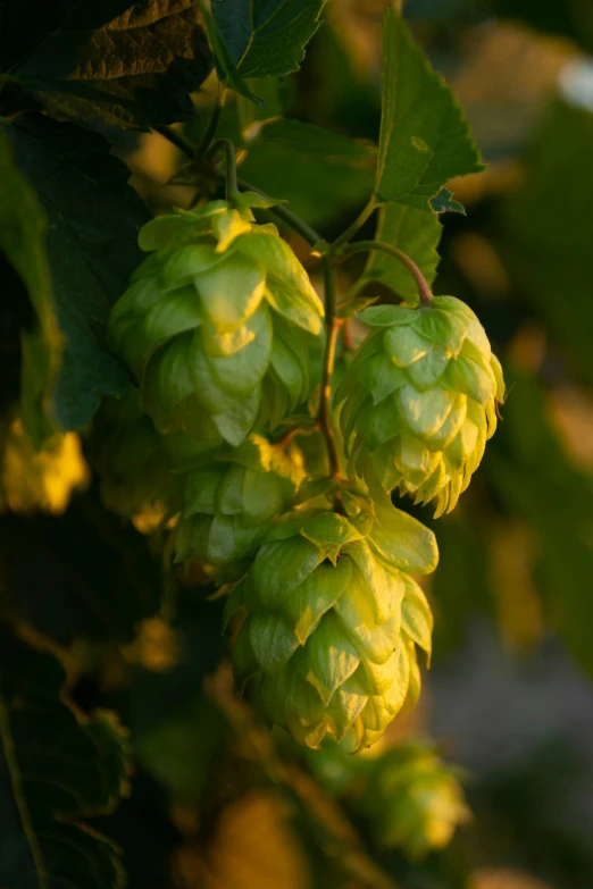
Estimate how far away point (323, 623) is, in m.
0.384
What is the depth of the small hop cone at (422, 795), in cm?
58.4
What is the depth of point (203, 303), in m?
0.374
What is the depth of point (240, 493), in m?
0.392
